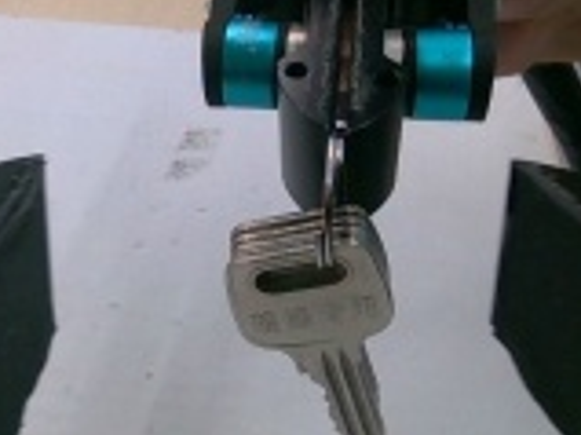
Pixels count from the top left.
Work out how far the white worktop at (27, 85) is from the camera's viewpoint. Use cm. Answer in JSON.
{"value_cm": 50.9}
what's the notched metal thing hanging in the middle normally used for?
It's normally used for opening and closing a lock.
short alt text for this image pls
Metal keys hanging by a ring above a white surface
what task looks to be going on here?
Holding up a bunch of keys
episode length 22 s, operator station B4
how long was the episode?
22 s
